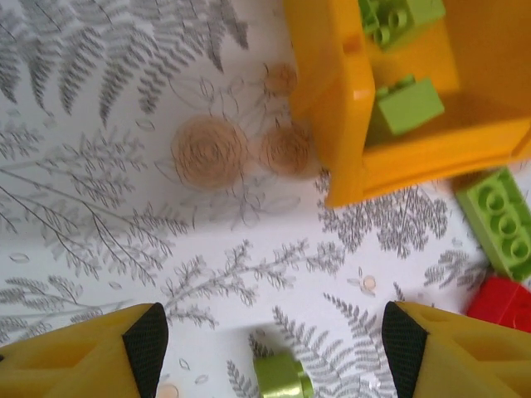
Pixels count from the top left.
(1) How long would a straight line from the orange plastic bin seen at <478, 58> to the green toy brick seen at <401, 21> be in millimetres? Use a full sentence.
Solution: The green toy brick seen at <401, 21> lies at a distance from the orange plastic bin seen at <478, 58> of about 56 mm.
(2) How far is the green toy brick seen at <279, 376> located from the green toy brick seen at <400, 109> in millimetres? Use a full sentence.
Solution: The green toy brick seen at <279, 376> and the green toy brick seen at <400, 109> are 142 mm apart.
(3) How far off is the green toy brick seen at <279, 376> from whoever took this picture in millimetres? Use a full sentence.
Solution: Along the camera's viewing axis, the green toy brick seen at <279, 376> is 156 mm out.
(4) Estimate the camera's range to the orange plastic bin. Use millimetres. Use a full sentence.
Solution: Looking through the camera, the orange plastic bin is about 181 mm away.
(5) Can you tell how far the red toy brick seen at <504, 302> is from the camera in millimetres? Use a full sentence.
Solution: Looking through the camera, the red toy brick seen at <504, 302> is about 177 mm away.
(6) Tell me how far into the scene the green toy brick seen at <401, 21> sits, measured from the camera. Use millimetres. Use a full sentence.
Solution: In this image, the depth of the green toy brick seen at <401, 21> is roughly 161 mm.
